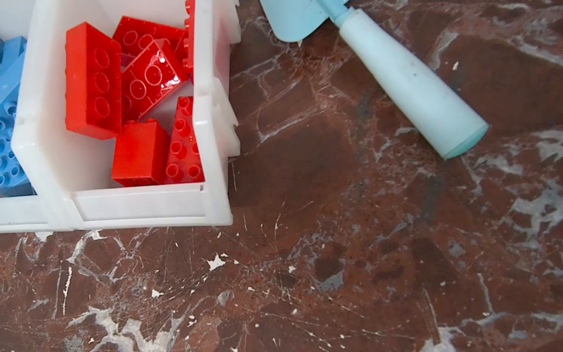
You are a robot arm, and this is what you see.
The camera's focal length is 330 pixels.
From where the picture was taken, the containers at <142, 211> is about 199mm away.
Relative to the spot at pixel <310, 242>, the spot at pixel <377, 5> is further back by 47mm.
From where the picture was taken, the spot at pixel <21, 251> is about 242mm away.
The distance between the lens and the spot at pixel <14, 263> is 239mm.
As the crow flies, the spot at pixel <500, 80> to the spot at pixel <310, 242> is 146mm.
